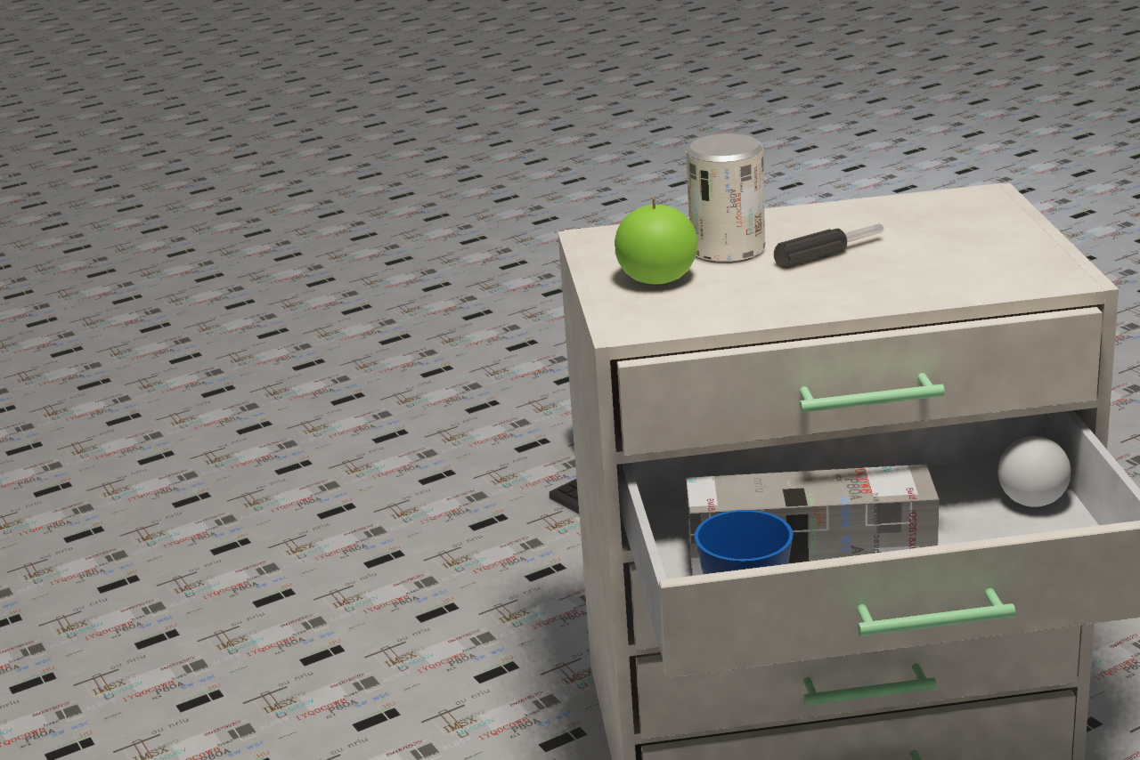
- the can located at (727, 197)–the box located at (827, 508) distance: 0.32 meters.
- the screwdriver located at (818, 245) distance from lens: 1.71 meters.
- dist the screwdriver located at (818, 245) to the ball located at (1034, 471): 0.29 meters.
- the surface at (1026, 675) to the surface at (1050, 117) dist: 2.19 meters.
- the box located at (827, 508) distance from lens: 1.59 meters.
